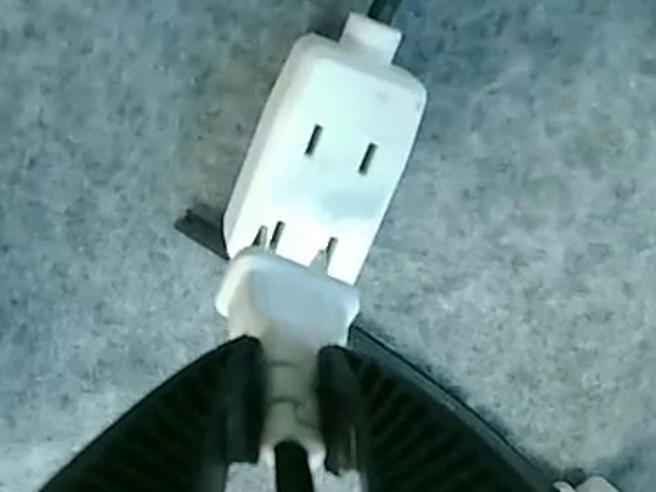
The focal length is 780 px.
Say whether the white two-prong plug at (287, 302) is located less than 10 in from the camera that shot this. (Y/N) Y
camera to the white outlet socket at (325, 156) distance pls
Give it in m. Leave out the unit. 0.161
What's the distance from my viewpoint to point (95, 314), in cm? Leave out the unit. 18.7
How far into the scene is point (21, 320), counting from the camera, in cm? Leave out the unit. 18.4
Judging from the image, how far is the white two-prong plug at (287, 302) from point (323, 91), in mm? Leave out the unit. 45
